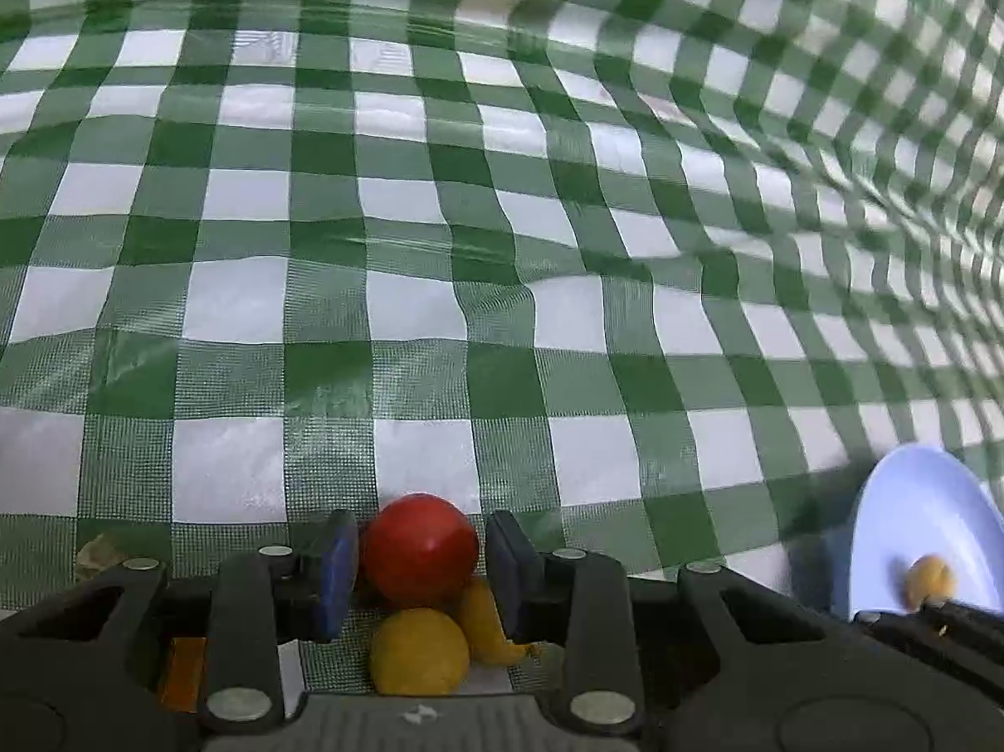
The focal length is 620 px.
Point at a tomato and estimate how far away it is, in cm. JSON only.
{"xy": [421, 550], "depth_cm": 15.2}
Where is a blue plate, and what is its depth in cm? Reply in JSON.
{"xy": [923, 502], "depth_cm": 23.0}
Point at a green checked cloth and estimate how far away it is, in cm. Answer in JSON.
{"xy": [609, 183], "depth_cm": 28.9}
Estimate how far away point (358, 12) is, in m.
0.30
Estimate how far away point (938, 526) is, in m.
0.23
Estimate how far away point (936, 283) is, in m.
0.37
